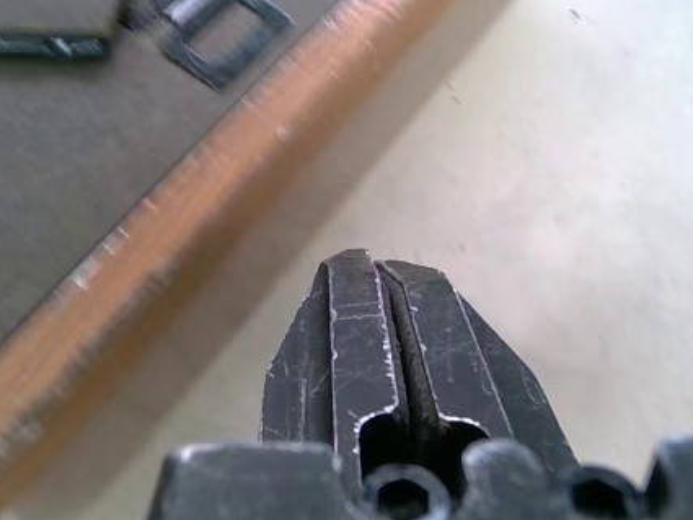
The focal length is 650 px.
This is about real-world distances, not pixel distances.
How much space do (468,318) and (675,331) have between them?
0.237 feet

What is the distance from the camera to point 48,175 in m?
0.11

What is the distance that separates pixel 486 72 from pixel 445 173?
0.03 metres

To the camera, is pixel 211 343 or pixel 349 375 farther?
pixel 211 343

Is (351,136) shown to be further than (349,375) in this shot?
Yes

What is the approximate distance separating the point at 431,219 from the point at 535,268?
23mm

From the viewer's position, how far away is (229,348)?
12.2 cm

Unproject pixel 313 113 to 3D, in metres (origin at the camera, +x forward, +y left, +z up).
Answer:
(0.116, 0.006, 0.026)

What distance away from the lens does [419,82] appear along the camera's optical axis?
0.14 m

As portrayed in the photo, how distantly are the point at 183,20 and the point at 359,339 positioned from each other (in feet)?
0.24

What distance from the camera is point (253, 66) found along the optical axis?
0.11 meters

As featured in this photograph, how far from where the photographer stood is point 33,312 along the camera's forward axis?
0.313 feet

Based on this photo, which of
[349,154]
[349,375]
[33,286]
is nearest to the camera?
[349,375]

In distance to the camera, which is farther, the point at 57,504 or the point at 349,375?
the point at 57,504

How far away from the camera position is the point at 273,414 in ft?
0.22

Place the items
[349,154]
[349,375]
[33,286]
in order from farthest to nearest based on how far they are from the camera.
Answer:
1. [349,154]
2. [33,286]
3. [349,375]

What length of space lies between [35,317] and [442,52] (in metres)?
0.10

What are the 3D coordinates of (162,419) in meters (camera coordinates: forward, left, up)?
(0.116, 0.034, -0.029)

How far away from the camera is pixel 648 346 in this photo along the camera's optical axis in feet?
0.42

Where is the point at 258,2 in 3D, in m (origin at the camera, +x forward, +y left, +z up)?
(0.122, 0.017, 0.049)

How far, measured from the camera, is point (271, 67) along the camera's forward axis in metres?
0.12

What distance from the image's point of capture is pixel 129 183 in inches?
4.15

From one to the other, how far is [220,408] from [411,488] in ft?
0.22
